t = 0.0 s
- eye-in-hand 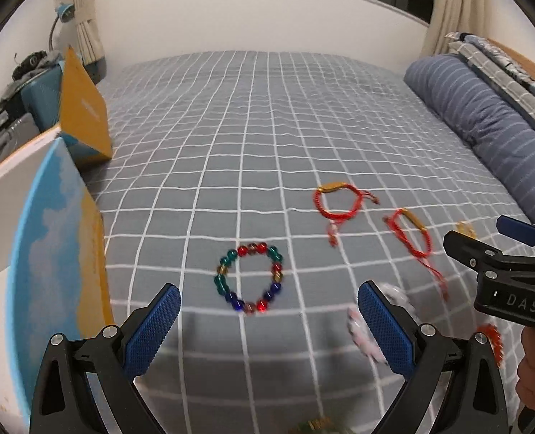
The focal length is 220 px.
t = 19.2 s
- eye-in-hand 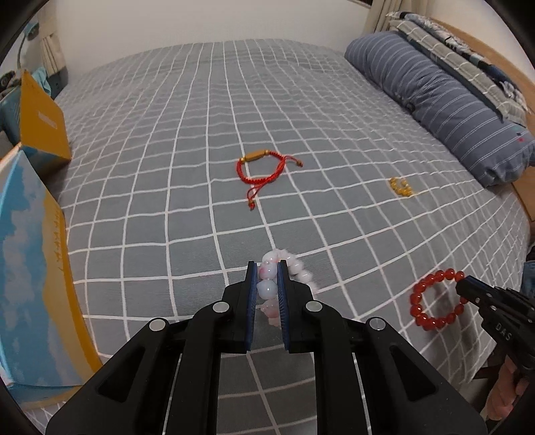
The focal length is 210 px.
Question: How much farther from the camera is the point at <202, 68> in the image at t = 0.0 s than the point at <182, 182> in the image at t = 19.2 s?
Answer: 43.2 centimeters

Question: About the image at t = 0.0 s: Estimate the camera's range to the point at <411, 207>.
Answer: 25.1 centimeters

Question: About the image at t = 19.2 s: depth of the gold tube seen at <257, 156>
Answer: 25.7 centimeters

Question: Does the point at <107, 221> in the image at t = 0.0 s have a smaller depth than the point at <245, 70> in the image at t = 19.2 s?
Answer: yes

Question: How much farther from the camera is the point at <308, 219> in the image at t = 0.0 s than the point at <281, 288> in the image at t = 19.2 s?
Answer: 13.5 centimeters

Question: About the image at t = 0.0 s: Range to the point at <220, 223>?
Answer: 21.8 centimeters

